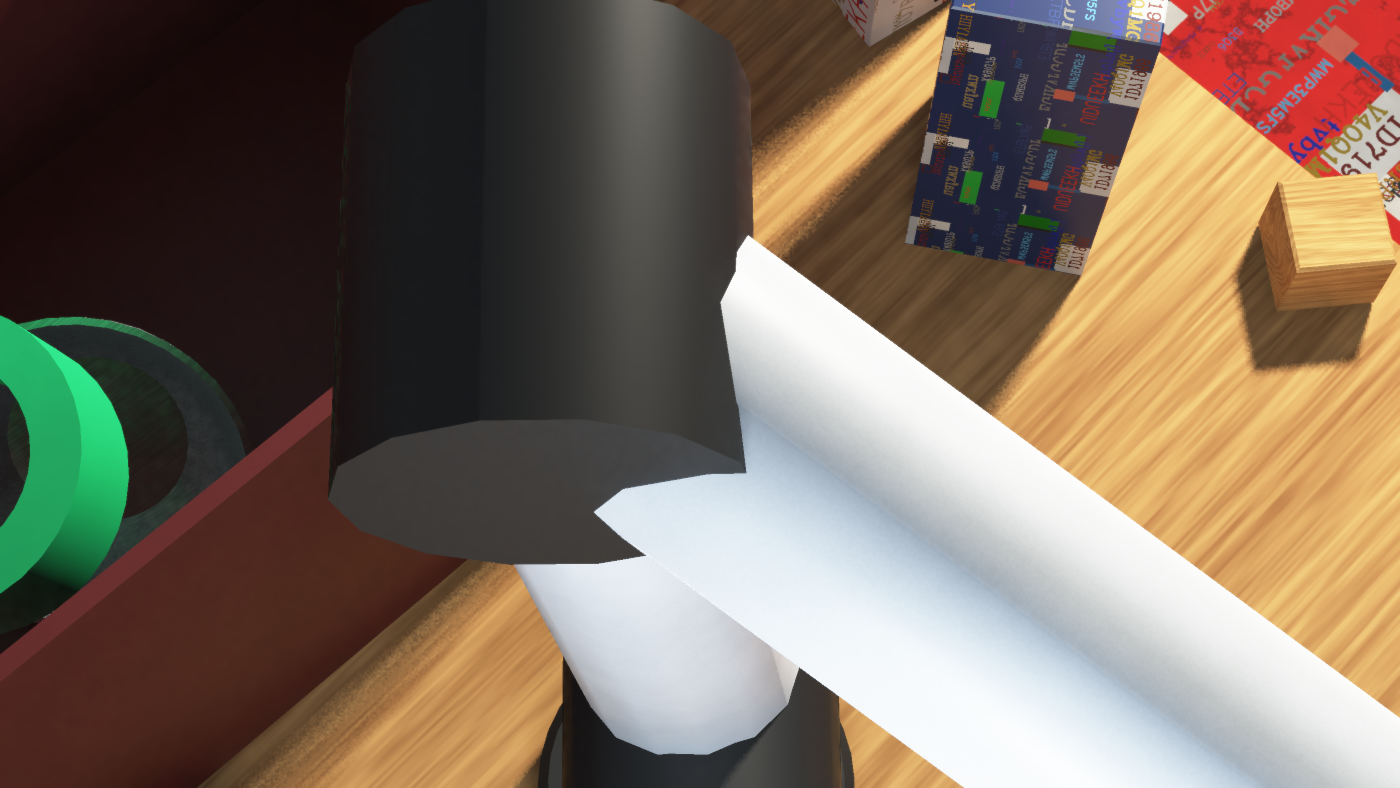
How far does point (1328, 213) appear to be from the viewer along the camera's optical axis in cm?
107.5

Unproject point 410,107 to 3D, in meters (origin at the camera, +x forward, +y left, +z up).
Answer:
(0.552, 0.060, 0.060)

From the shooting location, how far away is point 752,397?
1.790ft

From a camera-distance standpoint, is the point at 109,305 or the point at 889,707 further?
the point at 109,305

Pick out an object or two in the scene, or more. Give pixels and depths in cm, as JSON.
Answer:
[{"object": "box", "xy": [1031, 126], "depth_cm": 100.0}]

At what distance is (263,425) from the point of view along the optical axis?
1076 millimetres

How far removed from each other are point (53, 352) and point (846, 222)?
13.61 inches

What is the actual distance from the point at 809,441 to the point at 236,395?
575mm

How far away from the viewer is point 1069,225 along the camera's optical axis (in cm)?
106.8

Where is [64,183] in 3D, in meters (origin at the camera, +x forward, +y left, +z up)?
(1.116, 0.268, 0.089)

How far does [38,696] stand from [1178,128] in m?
0.551

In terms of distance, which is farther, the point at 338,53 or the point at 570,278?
the point at 338,53

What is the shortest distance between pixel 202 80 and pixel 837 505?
2.151 feet

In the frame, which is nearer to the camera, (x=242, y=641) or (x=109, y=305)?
(x=242, y=641)

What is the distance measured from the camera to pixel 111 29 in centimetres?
108.0

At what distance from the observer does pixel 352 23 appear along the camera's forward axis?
1147 mm

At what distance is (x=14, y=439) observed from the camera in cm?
104.1

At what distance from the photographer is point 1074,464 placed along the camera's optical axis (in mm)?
1077
